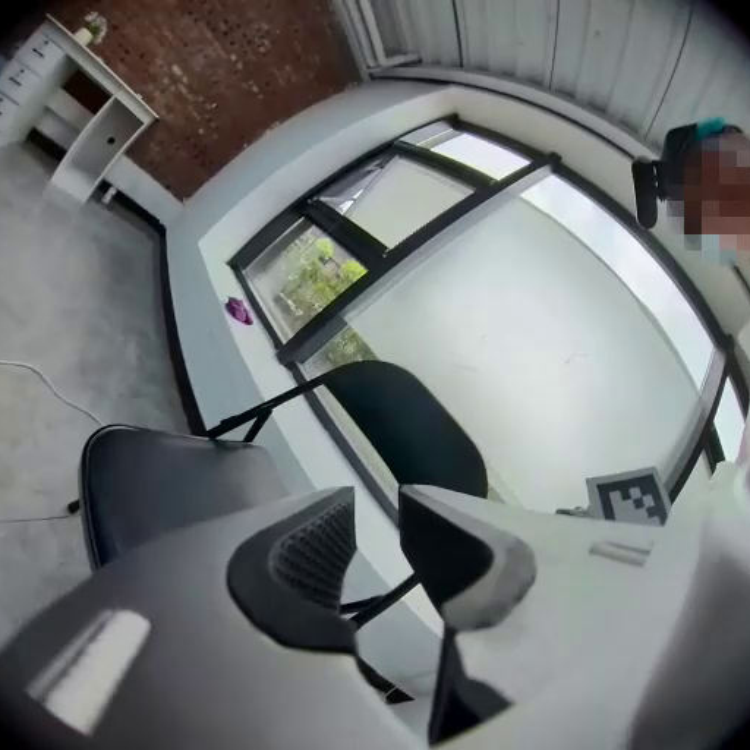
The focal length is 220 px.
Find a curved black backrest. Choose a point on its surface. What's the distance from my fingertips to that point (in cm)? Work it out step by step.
Where the fingertips would meet: pixel (387, 478), depth ≈ 11.0 cm
Curved black backrest: pixel (418, 438), depth ≈ 43.4 cm
Forward = object depth - fingertip depth = 43.4 - 11.0 = 32.4 cm
Right of the fingertips ≈ 8.5 cm
Down from the fingertips ≈ 7.3 cm
Total distance = sqrt(forward^2 + right^2 + down^2) = sqrt(32.4^2 + 8.5^2 + 7.3^2) = 34.3 cm
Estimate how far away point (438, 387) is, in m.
0.861
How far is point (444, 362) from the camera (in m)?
0.873
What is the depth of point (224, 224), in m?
1.020
